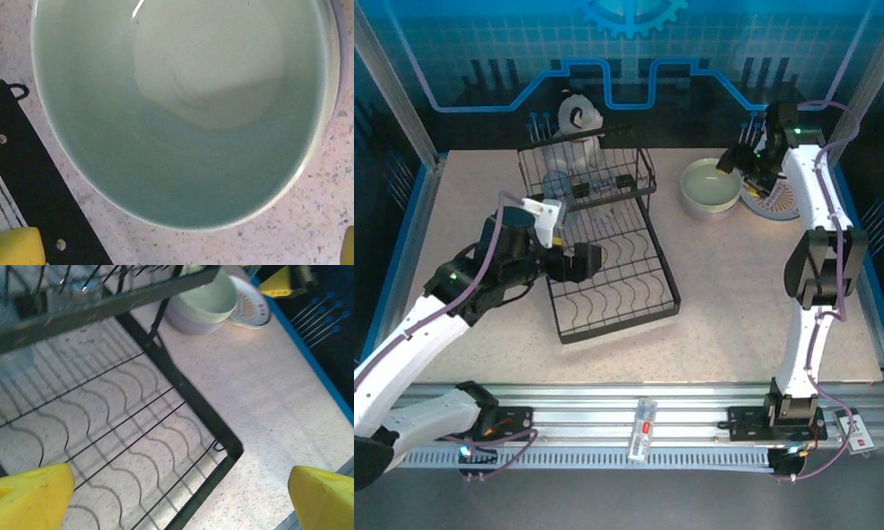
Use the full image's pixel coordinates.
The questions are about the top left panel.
find the forward offset of the pale green ceramic bowl at [184, 53] from the fingertips along the tool axis
[cm] Digits only.
17.0
The pale green ceramic bowl at [184, 53], left or right of the fingertips, and how much, in cm?
left by 0.3
